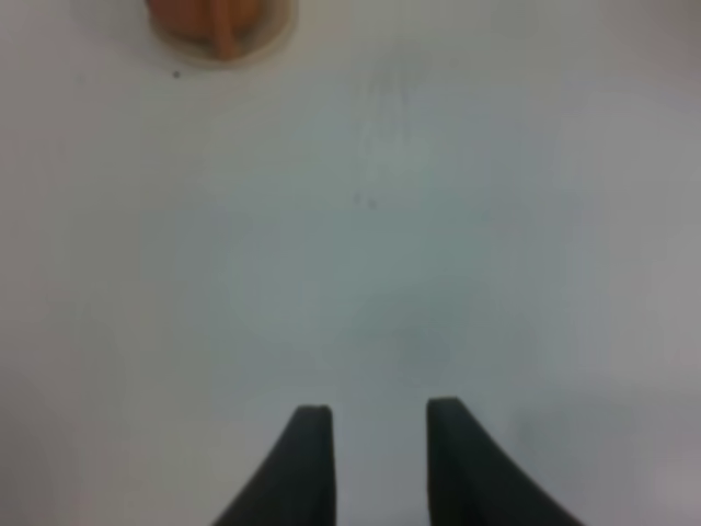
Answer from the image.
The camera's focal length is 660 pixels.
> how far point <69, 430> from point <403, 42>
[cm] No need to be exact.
Around 36cm.
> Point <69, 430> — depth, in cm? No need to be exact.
Around 37cm.
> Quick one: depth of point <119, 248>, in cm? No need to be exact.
Around 43cm.
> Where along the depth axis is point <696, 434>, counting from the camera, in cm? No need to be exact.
Around 36cm.
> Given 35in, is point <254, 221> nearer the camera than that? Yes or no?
Yes.
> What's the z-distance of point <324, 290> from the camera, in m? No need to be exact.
Around 0.41m.
